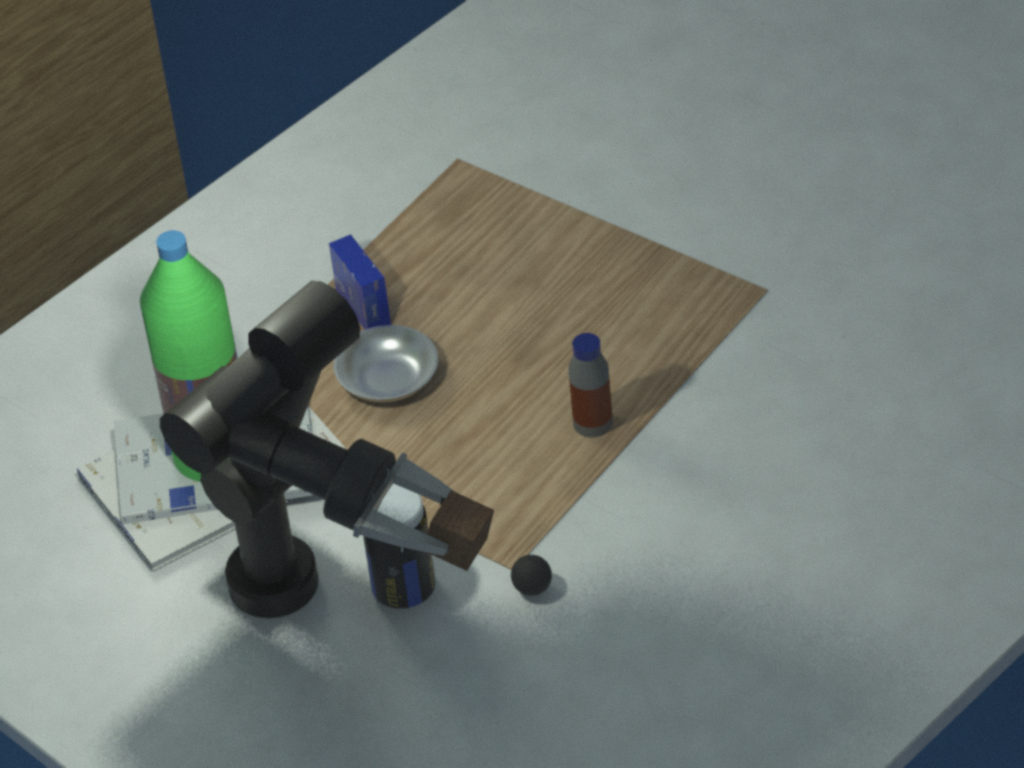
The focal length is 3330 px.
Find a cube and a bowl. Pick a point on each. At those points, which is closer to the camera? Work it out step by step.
Cube: at (461, 528), depth ~ 310.2 cm
Bowl: at (387, 363), depth ~ 367.9 cm
Depths: 310.2 < 367.9
Answer: cube
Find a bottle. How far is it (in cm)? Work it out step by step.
Pixel: (590, 387)
Edges: (570, 386), (609, 383)
Apparent size = sqrt((609 - 570)**2 + (386 - 383)**2) = 39 px
Physical size ~ 4.1 cm
Depth = focal length * physical size / apparent size = 3330 * 4.1 / 39 = 350.1 cm
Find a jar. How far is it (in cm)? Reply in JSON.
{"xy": [397, 565], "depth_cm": 337.8}
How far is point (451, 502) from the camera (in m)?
3.12
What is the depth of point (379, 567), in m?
3.39
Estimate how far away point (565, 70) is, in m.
4.02
